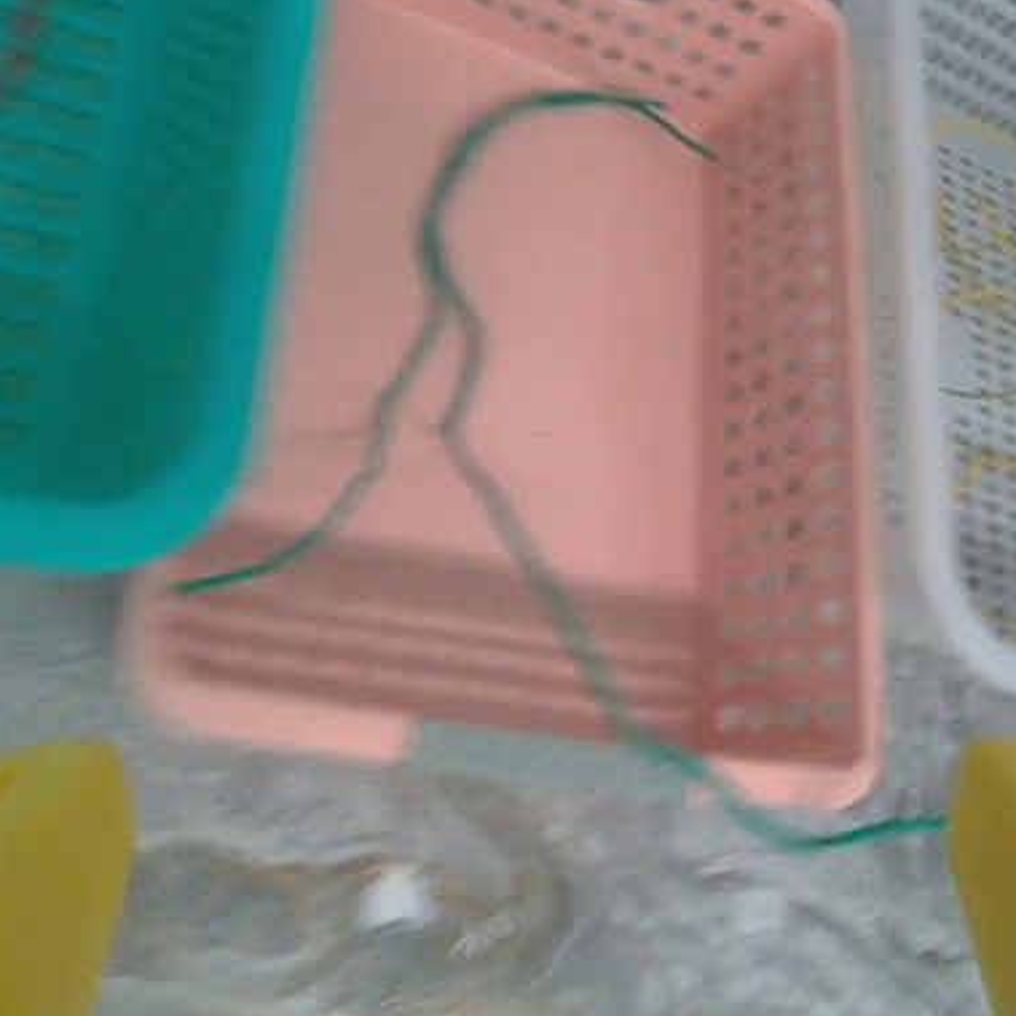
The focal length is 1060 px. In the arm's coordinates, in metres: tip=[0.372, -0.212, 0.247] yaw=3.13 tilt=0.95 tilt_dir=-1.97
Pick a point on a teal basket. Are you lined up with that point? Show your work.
Teal basket: at (229, 162)
Going straight down, the gripper lands at: (135, 831)
Gap right in the picture: about -0.014 m (measured in the arm's xy plane; from this camera angle, the point appears right of the landing spot)
Gap up in the picture: about 0.148 m
Picture right, in the arm's axes = (cos(yaw), sin(yaw)) = (cos(3.13), sin(3.13)) = (-1.000, 0.012)
Picture up, in the arm's axes = (-sin(yaw), cos(yaw)) = (-0.012, -1.000)
Move = gap right * picture right + gap up * picture up = -0.014 * (-1.000, 0.012) + 0.148 * (-0.012, -1.000) = (0.012, -0.148) m
Target = tip + move = (0.372, -0.212) + (0.012, -0.148) = (0.384, -0.360) m
Distance to move = sqrt(0.012^2 + (-0.148)^2) = 0.148 m
Lined up (within 0.02 m)? 0.148 >= 0.02, so no
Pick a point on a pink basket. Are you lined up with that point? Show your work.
Pink basket: at (794, 430)
Going straight down, the gripper lands at: (135, 831)
Gap right in the picture: about 0.191 m
Gap up in the picture: about 0.130 m
Picture right, in the arm's axes = (cos(yaw), sin(yaw)) = (cos(3.13), sin(3.13)) = (-1.000, 0.012)
Picture up, in the arm's axes = (-sin(yaw), cos(yaw)) = (-0.012, -1.000)
Move = gap right * picture right + gap up * picture up = 0.191 * (-1.000, 0.012) + 0.130 * (-0.012, -1.000) = (-0.193, -0.128) m
Target = tip + move = (0.372, -0.212) + (-0.193, -0.128) = (0.179, -0.340) m
Distance to move = sqrt((-0.193)^2 + (-0.128)^2) = 0.232 m
Lined up (within 0.02 m)? 0.232 >= 0.02, so no
